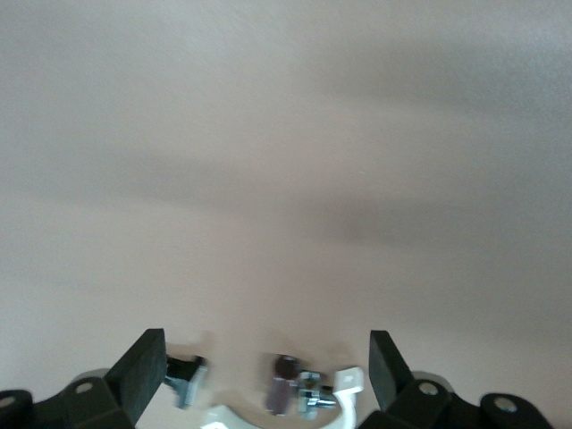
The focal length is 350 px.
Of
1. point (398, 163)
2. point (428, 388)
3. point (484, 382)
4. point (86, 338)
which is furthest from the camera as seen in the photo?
point (86, 338)

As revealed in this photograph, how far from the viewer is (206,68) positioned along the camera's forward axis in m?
0.243

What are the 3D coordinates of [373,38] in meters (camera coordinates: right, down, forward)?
(0.055, -0.116, 0.223)

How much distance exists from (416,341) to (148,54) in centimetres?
33.5

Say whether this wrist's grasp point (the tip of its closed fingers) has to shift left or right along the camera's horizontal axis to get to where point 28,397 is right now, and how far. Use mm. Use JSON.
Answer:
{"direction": "left", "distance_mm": 64}

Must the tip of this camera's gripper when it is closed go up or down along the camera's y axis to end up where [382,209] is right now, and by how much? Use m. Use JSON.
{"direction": "up", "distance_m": 0.069}

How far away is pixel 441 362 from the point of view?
33.8 cm

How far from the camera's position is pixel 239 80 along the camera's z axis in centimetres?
24.4

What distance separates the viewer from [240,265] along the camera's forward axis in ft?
1.035

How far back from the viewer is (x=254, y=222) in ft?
0.964

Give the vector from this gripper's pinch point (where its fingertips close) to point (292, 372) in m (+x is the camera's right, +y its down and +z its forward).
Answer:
(0.014, 0.093, 0.183)

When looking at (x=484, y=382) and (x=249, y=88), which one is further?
(x=484, y=382)

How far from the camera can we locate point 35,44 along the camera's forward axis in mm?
249

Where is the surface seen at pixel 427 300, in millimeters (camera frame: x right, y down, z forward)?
(124, 74, 308)

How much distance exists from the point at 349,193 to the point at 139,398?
19.9cm

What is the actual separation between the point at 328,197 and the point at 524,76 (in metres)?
0.152

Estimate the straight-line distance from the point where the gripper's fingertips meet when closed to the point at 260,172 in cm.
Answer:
14.7

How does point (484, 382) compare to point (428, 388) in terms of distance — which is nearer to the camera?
point (428, 388)

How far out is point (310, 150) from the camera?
261mm

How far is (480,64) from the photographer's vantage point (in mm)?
222

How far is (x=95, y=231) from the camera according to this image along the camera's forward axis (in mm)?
318

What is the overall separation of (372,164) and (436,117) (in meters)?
0.054

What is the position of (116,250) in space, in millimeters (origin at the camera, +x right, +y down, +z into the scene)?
(-162, 31, 325)

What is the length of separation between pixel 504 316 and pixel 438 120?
0.627 feet

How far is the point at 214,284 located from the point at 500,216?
25.1cm

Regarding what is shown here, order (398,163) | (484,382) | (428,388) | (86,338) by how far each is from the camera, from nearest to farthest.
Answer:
1. (428,388)
2. (398,163)
3. (484,382)
4. (86,338)
